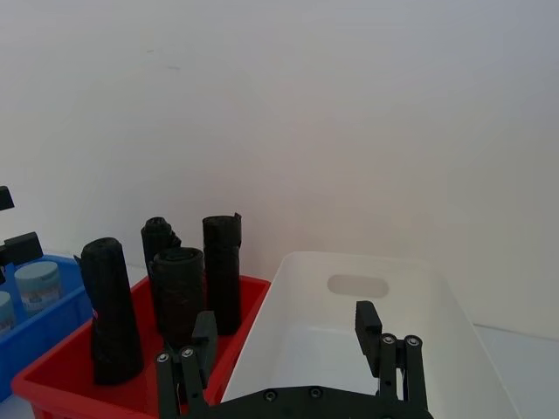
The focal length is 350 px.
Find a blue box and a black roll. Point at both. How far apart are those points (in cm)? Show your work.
Blue box: at (37, 333), depth ~ 38.9 cm
Black roll: at (117, 358), depth ~ 37.2 cm
Gap in the image plane ~ 10.1 cm
Depth gap = 38.9 - 37.2 = 1.7 cm
Total distance = sqrt(gap in the image plane**2 + depth gap**2) = sqrt(10.1**2 + 1.7**2) = 10.2 cm
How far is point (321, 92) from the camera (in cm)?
46.0
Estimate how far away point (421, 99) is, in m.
0.429
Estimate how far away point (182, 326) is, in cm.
34.4
